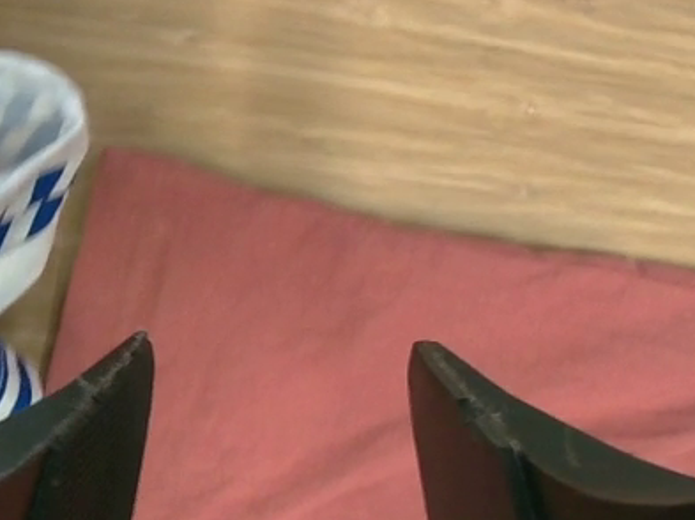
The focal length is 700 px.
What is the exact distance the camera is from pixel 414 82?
240 millimetres

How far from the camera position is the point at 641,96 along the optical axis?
0.861 feet

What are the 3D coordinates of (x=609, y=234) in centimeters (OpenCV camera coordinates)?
(9.8, -1.0, 26.8)

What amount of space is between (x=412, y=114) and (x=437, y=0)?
39 millimetres

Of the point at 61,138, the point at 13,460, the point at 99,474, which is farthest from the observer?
the point at 61,138

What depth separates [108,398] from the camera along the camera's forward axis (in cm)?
10.4

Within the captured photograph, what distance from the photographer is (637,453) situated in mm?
280

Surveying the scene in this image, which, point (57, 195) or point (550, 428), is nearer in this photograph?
point (550, 428)

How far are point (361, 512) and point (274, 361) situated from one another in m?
0.068

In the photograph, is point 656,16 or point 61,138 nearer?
point 61,138

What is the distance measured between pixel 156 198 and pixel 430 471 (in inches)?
5.47

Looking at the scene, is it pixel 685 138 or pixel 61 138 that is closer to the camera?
pixel 61 138

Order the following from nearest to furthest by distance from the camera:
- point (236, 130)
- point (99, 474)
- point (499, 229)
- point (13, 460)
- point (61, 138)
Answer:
point (13, 460) → point (99, 474) → point (61, 138) → point (236, 130) → point (499, 229)

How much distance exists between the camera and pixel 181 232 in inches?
8.95

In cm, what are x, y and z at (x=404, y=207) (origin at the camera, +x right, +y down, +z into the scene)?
(1.9, -1.8, 24.6)

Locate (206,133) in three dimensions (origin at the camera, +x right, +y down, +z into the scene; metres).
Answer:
(-0.046, -0.041, 0.225)

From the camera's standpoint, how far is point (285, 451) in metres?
0.248

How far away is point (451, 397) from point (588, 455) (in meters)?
0.027

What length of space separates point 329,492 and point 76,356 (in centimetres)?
10.3

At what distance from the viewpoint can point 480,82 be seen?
0.246 meters

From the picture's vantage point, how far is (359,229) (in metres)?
0.243

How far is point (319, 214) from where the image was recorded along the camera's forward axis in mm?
239

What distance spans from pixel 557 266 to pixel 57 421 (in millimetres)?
209
